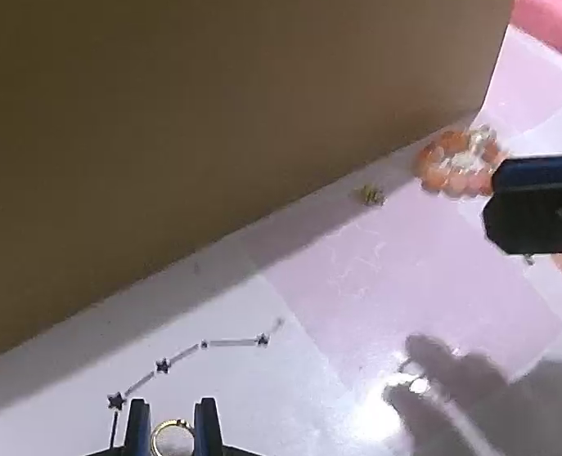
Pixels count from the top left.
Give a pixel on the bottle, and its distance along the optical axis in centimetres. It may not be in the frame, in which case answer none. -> none
Does the photo show a pink table? Write 1 for yes and 0 for no. -> 1
